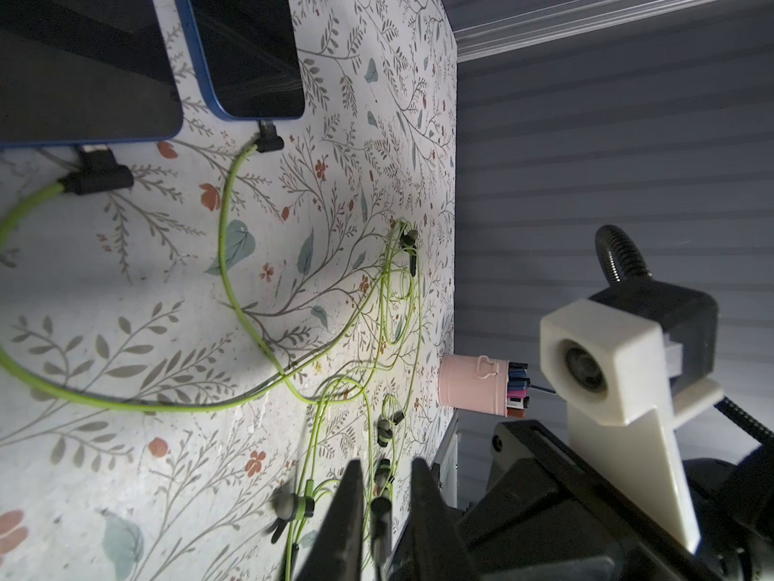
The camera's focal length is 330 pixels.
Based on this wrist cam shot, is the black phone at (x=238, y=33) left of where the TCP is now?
yes
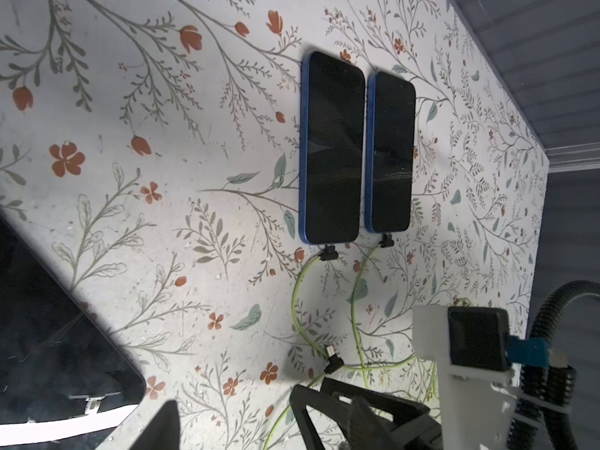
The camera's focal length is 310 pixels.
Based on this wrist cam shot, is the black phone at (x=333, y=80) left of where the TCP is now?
no
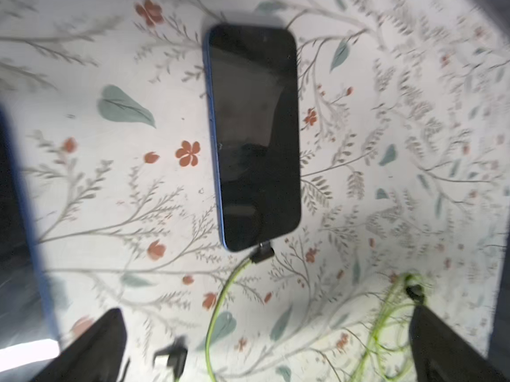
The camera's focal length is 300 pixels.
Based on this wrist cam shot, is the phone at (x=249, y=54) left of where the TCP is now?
yes
